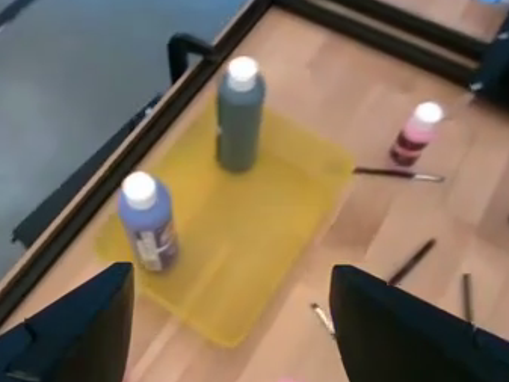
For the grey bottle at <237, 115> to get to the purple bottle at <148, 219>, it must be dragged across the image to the left.
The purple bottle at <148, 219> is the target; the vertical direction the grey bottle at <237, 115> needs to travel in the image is down.
